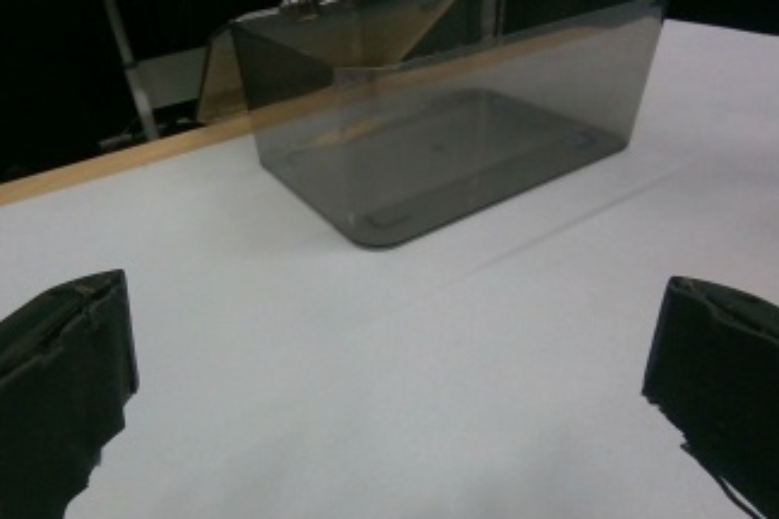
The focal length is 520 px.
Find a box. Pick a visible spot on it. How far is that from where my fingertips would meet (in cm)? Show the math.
Where the fingertips would meet: at (385, 309), depth ≈ 11.4 cm
Box: at (438, 94), depth ≈ 25.2 cm
Forward = object depth − fingertip depth = 25.2 − 11.4 = 13.8 cm
Right of the fingertips ≈ 3.7 cm
Down from the fingertips ≈ -9.4 cm
Total distance = √(forward² + right² + down²) = √(13.8² + 3.7² + (-9.4)²) = 17.1 cm
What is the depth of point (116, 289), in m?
0.081
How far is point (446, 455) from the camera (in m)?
0.188
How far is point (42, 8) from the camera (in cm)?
142.7
